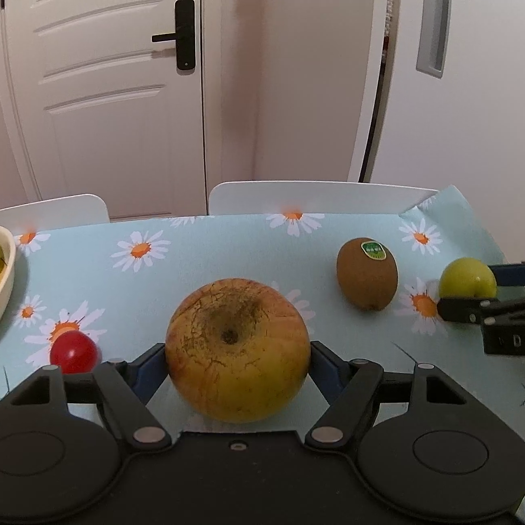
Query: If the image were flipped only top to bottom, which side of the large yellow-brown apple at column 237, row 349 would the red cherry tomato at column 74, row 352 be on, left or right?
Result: left
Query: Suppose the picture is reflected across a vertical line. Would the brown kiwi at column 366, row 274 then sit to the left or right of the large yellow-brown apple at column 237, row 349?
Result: left
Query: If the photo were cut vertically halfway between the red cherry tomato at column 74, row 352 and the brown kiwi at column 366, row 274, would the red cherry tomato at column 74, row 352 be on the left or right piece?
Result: left
